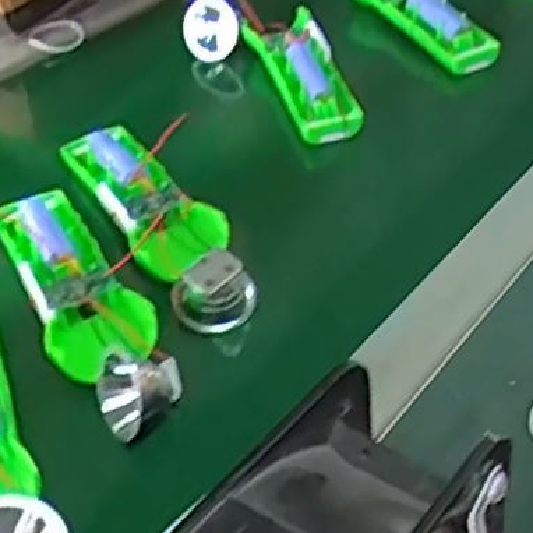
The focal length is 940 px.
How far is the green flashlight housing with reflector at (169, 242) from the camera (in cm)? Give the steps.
Edge pixels: (91, 131), (242, 326)
True size ≈ 14.7 cm
Size in the image = sqrt((242 - 91)^2 + (326 - 131)^2) = 247 px
Depth = focal length * true size / size in the image = 940 * 14.7 / 247 = 55.9 cm
